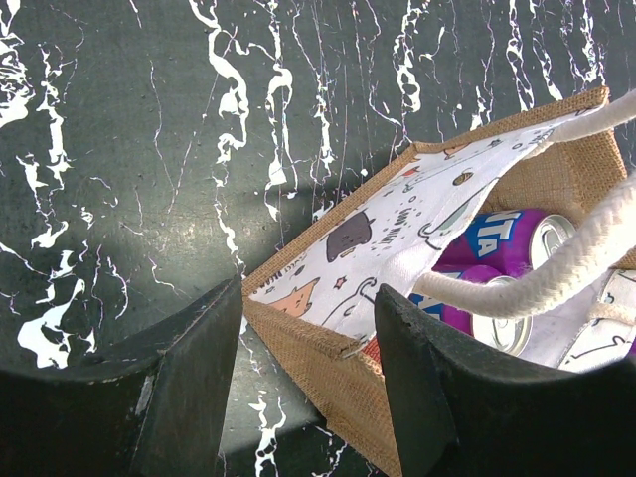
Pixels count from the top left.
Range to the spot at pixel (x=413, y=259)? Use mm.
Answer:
163 millimetres
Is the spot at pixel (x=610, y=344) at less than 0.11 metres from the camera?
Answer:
Nope
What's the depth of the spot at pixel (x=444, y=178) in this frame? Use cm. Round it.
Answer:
22 centimetres
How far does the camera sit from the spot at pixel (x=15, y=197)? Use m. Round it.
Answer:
0.23 metres
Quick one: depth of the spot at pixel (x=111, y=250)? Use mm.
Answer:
251 millimetres
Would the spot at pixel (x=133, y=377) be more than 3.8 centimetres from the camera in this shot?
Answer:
Yep
